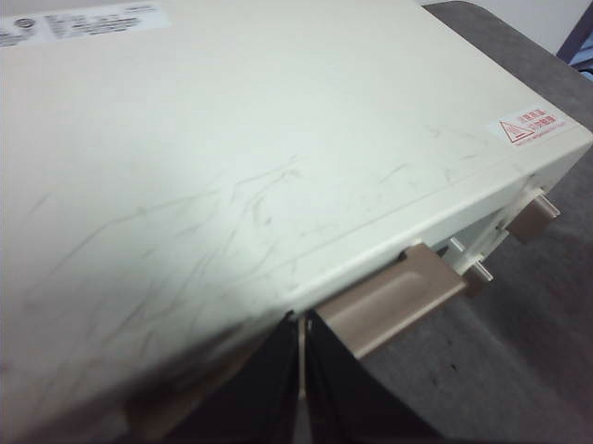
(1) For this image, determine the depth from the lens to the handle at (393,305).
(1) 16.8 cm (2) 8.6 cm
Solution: 1
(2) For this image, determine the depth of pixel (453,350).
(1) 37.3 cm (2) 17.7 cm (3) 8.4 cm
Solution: 1
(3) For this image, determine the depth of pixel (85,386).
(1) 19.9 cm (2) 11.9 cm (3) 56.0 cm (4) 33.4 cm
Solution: 2
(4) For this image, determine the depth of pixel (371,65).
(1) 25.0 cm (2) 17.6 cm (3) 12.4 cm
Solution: 1
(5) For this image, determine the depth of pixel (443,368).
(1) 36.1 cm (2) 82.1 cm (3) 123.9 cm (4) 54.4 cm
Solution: 1
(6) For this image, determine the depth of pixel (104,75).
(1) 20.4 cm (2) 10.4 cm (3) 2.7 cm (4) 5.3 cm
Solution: 1
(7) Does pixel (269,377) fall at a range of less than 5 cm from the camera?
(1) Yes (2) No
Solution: 2
